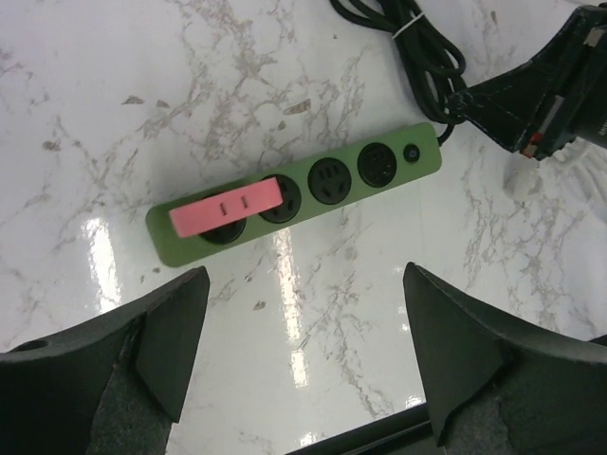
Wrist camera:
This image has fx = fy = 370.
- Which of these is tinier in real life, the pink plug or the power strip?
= pink plug
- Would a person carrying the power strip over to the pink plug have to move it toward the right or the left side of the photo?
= left
